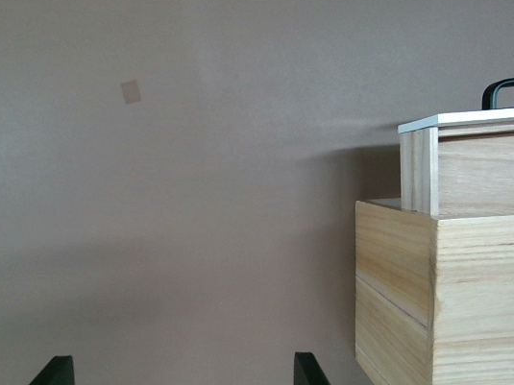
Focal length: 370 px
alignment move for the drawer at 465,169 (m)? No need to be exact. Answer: right by 0.30 and up by 0.10
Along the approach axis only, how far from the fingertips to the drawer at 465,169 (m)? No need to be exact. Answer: 0.27
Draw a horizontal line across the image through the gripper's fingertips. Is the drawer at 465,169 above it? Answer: yes
